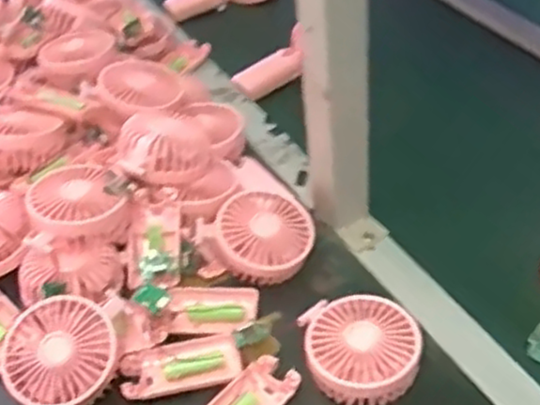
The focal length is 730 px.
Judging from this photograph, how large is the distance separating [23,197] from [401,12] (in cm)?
44.9

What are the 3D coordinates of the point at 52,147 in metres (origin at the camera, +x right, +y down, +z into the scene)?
(-0.214, -0.055, 0.727)

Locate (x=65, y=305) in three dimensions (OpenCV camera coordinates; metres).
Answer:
(-0.164, 0.083, 0.591)

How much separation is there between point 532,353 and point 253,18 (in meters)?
0.648

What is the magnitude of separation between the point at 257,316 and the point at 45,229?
0.195m

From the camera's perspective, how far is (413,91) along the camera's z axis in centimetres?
86.1

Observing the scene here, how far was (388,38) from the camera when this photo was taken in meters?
0.824

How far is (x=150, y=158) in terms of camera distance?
0.682 meters

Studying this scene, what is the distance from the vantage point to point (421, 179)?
907 mm

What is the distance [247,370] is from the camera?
1.917ft

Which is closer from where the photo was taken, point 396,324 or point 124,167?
point 396,324

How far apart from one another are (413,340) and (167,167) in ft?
0.917

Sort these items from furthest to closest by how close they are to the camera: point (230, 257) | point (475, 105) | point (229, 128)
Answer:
point (475, 105)
point (229, 128)
point (230, 257)

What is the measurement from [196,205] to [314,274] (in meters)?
0.127

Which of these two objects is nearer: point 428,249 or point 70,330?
point 70,330

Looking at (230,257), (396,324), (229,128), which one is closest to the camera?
(396,324)

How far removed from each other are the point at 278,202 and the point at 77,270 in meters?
0.192

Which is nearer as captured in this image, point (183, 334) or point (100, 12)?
point (183, 334)

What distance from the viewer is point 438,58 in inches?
33.31

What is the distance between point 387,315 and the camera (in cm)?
58.3

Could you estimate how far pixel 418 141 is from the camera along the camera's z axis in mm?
889

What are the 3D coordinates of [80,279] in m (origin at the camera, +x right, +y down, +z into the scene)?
(-0.166, 0.067, 0.645)

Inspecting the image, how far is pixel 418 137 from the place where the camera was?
887mm
